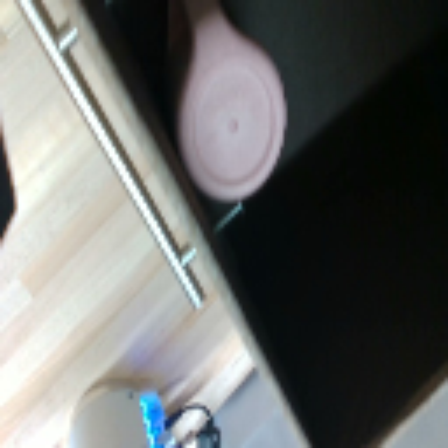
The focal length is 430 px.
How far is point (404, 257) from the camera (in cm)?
35.2
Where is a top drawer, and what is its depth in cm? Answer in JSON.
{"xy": [351, 264], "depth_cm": 36.2}
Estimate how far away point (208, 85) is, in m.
0.267
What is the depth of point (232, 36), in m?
0.267
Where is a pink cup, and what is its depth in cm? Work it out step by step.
Location: (232, 110)
Edge pixels: (180, 105), (285, 105)
Size in the image = 285 - 180 = 105 px
Real size ≈ 6.8 cm
Distance = focal length × real size / size in the image = 430 × 6.8 / 105 = 27.8 cm
